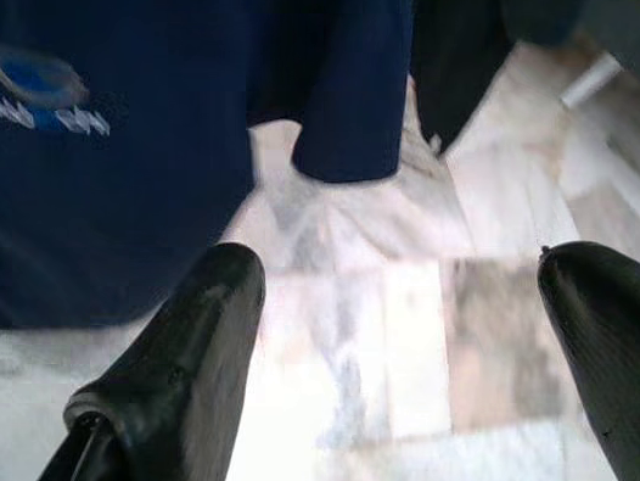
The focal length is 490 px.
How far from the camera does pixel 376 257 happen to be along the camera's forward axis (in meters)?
0.920

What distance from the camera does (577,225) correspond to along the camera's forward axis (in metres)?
1.138

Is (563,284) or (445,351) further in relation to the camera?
(445,351)

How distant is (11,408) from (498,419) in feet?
2.481

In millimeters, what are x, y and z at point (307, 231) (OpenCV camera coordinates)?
(-23, -16, 896)

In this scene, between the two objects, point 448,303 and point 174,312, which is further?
point 448,303

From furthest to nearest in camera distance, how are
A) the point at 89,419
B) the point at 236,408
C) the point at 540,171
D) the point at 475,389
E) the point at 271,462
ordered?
the point at 540,171
the point at 475,389
the point at 271,462
the point at 236,408
the point at 89,419

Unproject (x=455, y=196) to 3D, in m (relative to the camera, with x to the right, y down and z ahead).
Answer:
(0.293, -0.095, 1.048)

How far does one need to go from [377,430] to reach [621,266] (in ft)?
2.536

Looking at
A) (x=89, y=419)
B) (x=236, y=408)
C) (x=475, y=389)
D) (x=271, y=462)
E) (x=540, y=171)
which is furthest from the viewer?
(x=540, y=171)

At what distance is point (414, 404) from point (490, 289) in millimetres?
295

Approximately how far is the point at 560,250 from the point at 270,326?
0.734 m

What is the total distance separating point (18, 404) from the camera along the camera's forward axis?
2.132 feet

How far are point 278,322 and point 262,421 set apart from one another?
0.155m

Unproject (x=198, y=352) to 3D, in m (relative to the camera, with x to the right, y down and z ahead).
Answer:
(-0.016, 0.015, 0.065)

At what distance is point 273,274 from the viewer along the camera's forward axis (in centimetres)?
84.1

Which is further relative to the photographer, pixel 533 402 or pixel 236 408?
pixel 533 402

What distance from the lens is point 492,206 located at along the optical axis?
1.072 metres

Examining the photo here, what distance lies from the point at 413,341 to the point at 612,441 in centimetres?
81.7

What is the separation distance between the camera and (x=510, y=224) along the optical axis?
3.502 feet

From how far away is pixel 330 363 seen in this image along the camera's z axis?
812 mm

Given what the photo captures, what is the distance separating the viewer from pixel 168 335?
0.066 m

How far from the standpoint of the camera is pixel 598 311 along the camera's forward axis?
81 millimetres
